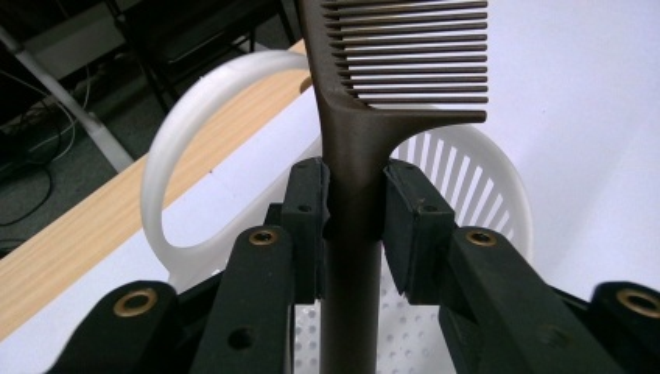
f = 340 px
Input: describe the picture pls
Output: A black two-jaw gripper is holding a dark comb upright over a white plastic basket on a table.
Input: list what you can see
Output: A dark comb, black gripper jaws, a white plastic basket with a handle, a table with a white surface and wood-look edge, and some cables on the floor.
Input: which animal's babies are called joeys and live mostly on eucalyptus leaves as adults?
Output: koala
Input: Estimate the true distance between the dark comb near (366,141) and the spot at pixel (58,329). Report lengths in centimetres. Round it. Digits only.
Output: 24
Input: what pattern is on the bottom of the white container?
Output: small round holes
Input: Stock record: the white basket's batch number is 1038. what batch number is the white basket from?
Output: The white basket is from batch 1038.
Input: How far is the spot at pixel (27,178) from where the picture was taken (centimetres)? Round it. Digits only.
Output: 129
